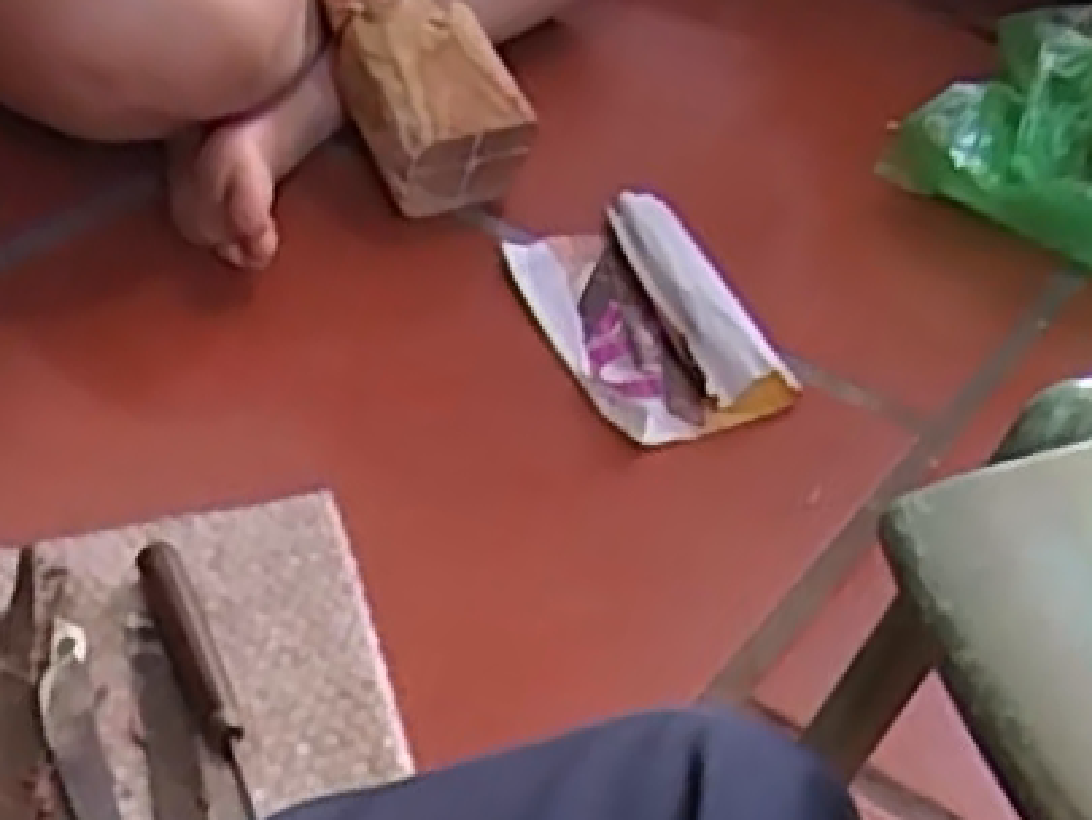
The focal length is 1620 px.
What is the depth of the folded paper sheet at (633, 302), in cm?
96.0
